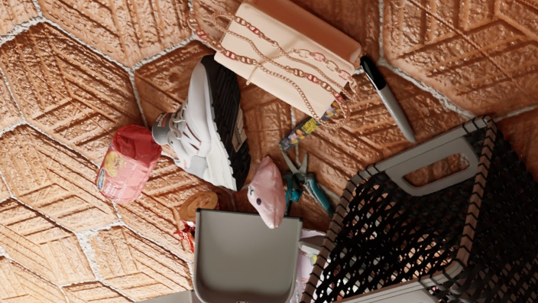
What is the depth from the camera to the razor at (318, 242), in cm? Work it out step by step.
Edges: (299, 251), (395, 255)
Real size across the line of sight ≈ 14.6 cm
Size in the image = √((395 − 299)² + (255 − 251)²) = 96 px
Focal length ≈ 700 px
Distance from the camera = focal length × real size ÷ size in the image = 700 × 14.6 ÷ 96 = 106.5 cm
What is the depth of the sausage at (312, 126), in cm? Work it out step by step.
Edges: (279, 146), (340, 106)
Real size across the line of sight ≈ 9.9 cm
Size in the image = √((340 − 279)² + (146 − 106)²) = 73 px
Distance from the camera = focal length × real size ÷ size in the image = 700 × 9.9 ÷ 73 = 94.9 cm
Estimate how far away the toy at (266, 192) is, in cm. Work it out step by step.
Edges: (268, 156), (268, 227)
Real size across the line of sight ≈ 10.7 cm
Size in the image = 227 − 156 = 71 px
Distance from the camera = focal length × real size ÷ size in the image = 700 × 10.7 ÷ 71 = 105.5 cm
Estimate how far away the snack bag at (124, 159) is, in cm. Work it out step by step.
Edges: (145, 127), (108, 199)
Real size across the line of sight ≈ 12.9 cm
Size in the image = √((145 − 108)² + (199 − 127)²) = 81 px
Distance from the camera = focal length × real size ÷ size in the image = 700 × 12.9 ÷ 81 = 111.5 cm
